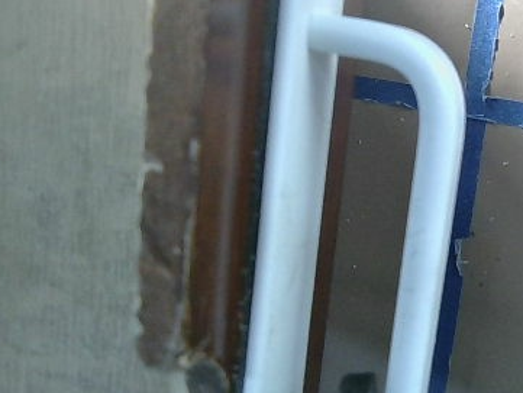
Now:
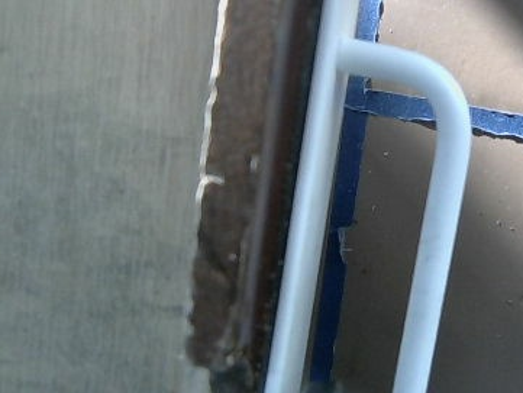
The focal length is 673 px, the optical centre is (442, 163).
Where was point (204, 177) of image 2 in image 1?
moved
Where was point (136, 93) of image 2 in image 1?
hidden
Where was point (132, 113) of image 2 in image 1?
hidden
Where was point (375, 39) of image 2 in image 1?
[495, 44]
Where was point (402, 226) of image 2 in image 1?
[521, 239]
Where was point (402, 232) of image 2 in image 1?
[521, 245]
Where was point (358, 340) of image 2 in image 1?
[475, 354]
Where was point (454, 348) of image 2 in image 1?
out of view
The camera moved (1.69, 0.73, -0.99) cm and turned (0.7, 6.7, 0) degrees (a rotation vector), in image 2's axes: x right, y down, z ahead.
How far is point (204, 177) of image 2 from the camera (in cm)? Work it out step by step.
Same point in image 1: it moved, so can't triangulate
Depth by eye ≈ 11.2 cm
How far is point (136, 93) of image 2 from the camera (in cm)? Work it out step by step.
Same point in image 1: hidden, so can't triangulate
Depth by eye ≈ 17.7 cm
